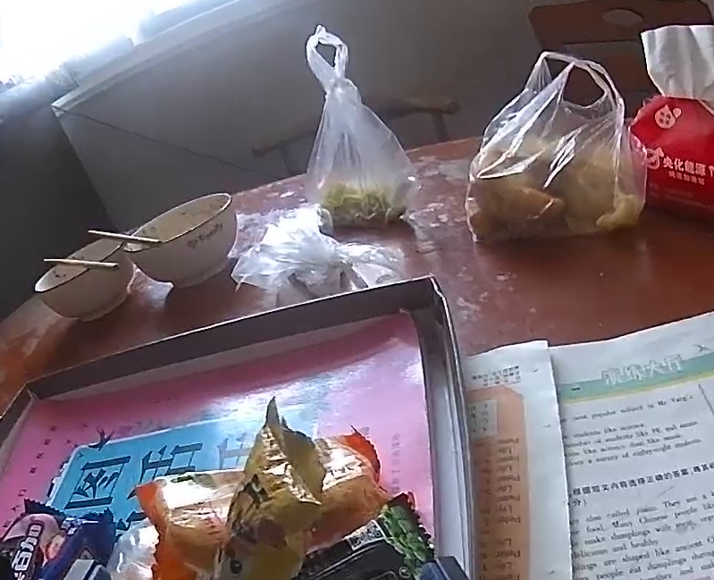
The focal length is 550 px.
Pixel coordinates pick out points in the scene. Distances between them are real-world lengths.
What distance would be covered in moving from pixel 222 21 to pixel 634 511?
1.31m

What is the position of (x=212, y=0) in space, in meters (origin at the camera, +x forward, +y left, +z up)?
(1.212, 0.318, 0.748)

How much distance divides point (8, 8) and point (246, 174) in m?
0.75

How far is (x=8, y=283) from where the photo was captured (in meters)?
0.97

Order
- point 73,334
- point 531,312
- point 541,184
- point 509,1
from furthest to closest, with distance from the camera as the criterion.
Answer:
1. point 509,1
2. point 73,334
3. point 541,184
4. point 531,312

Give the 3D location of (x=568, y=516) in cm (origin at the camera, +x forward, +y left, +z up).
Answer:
(19.3, -8.7, -8.3)

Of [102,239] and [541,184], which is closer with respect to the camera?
[541,184]

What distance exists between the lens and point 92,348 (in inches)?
18.54

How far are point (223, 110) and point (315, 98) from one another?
224mm

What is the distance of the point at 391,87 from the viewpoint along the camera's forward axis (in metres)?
1.25

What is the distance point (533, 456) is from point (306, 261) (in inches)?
8.31

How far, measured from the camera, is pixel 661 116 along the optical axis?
366 mm

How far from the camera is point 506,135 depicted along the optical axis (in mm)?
409

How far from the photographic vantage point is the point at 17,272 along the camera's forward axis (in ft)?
3.29

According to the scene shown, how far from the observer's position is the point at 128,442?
11.85 inches

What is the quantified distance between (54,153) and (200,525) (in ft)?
4.38

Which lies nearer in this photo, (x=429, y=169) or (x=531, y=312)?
(x=531, y=312)

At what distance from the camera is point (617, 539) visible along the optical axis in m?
0.18

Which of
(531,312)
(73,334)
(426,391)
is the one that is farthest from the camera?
(73,334)

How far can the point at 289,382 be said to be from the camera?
0.997ft

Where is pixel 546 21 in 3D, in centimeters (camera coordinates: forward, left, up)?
(97.6, -39.3, 55.9)

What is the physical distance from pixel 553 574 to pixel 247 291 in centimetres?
35.1

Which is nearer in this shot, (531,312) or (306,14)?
(531,312)
